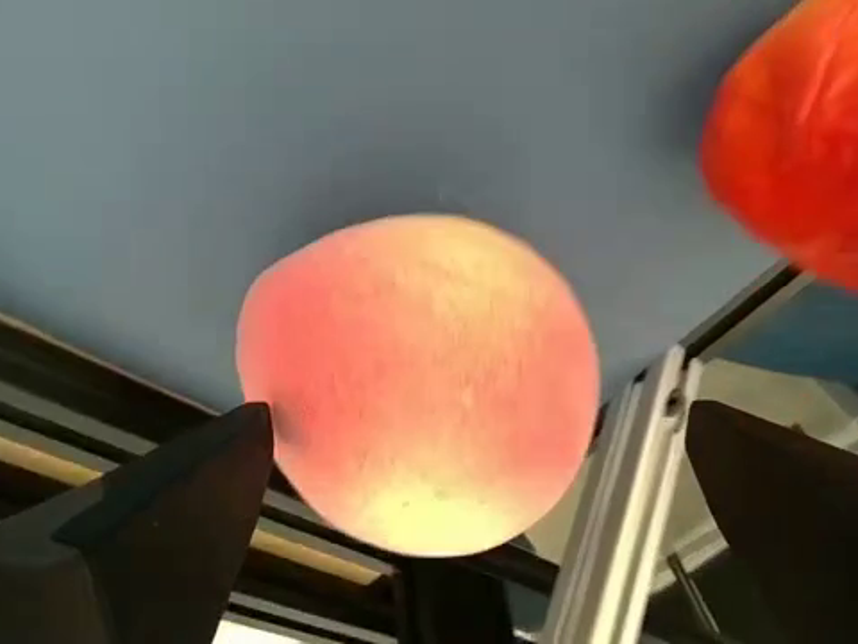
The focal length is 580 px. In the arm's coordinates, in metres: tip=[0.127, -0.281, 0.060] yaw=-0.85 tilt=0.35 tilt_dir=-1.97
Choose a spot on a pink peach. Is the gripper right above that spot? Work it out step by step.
Pink peach: pixel (417, 383)
Spot straight below the gripper: (474, 428)
Offset right in the image ≈ -0.010 m
Offset up in the image ≈ 0.009 m
Image right, in the arm's axes = (cos(yaw), sin(yaw)) = (cos(-0.85), sin(-0.85)) = (0.660, -0.751)
Image up, in the arm's axes = (-sin(yaw), cos(yaw)) = (0.751, 0.660)
Move = offset right × image right + offset up × image up = -0.010 × (0.660, -0.751) + 0.009 × (0.751, 0.660) = (0.000, 0.013) m
Target = tip + move = (0.127, -0.281) + (0.000, 0.013) = (0.127, -0.268) m
Length of the move = √(0.000² + 0.013²) = 0.013 m
Lined up (within 0.02 m)? 0.013 < 0.02, so yes
